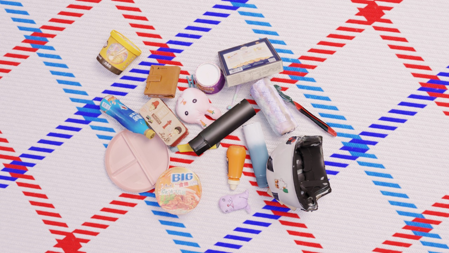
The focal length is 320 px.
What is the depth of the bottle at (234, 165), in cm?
109.0
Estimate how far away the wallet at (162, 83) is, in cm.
110.2
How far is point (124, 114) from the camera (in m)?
1.06
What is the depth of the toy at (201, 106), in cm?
110.7
